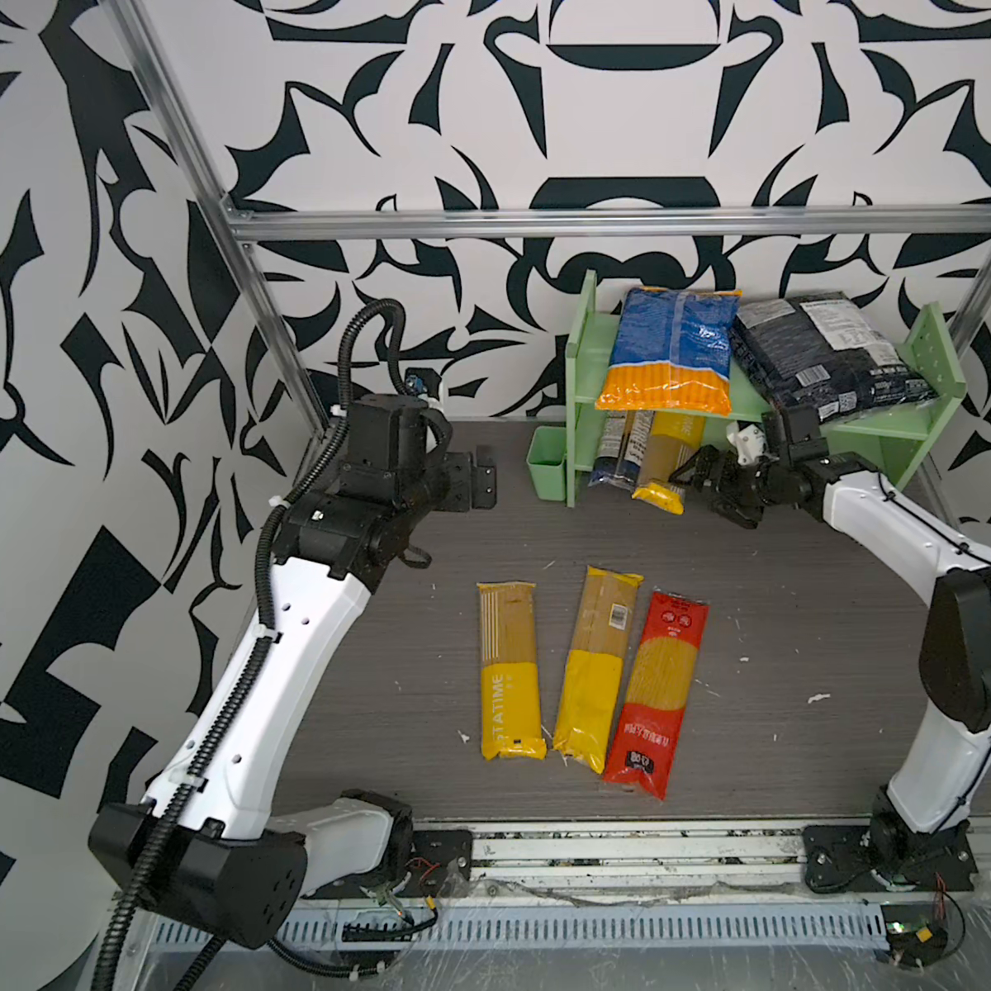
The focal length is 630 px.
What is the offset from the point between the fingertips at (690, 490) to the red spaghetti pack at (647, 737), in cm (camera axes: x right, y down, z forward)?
-7.3, 32.2, -10.5
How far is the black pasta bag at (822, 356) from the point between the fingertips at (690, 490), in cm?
25.9
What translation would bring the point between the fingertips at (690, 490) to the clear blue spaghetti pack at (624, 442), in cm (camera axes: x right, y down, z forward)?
-9.4, -7.6, 6.0
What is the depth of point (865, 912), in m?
0.721
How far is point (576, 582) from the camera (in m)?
0.993
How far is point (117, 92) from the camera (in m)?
0.779
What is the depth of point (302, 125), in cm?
85.6
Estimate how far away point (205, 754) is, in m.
0.390
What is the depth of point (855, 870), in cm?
74.1
